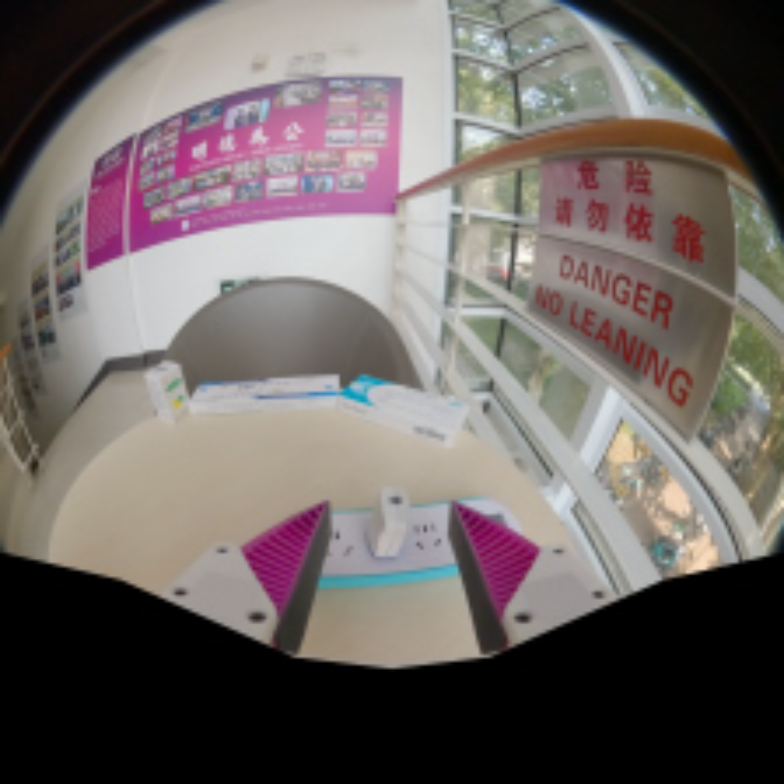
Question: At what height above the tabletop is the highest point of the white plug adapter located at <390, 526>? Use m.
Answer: 0.075 m

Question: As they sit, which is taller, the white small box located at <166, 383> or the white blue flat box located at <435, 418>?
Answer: the white small box

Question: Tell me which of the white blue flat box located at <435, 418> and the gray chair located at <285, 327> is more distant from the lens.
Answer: the gray chair

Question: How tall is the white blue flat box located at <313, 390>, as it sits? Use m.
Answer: 0.020 m

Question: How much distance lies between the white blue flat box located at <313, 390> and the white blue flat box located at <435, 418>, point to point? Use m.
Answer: 0.169 m

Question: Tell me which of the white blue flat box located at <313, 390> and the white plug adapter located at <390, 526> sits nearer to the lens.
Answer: the white plug adapter

